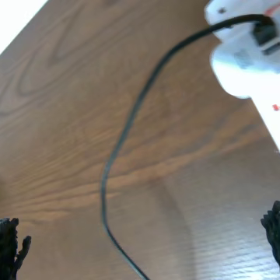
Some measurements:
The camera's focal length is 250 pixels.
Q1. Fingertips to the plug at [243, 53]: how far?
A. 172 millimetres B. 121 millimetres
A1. A

